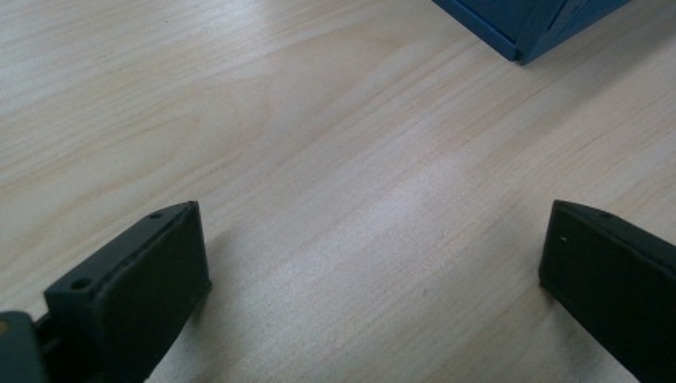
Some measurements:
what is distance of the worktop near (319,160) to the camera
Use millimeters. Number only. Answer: 114
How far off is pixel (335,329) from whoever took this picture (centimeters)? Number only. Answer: 9.0
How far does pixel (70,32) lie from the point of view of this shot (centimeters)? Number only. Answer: 14.2
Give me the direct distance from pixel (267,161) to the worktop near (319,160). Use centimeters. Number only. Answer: 1.7
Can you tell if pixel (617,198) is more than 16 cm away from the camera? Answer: Nope
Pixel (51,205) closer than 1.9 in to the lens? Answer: Nope
